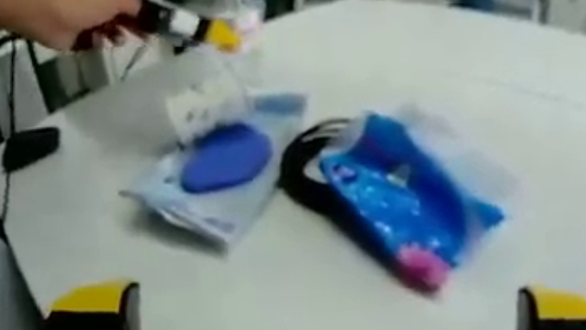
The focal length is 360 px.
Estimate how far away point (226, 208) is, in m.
0.277
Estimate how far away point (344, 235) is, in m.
0.256
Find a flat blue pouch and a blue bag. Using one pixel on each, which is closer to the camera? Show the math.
Flat blue pouch: pixel (213, 168), depth ~ 31.5 cm
Blue bag: pixel (406, 195), depth ~ 25.0 cm
Comparison: 25.0 < 31.5
Closer to the camera: blue bag
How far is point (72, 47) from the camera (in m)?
0.285
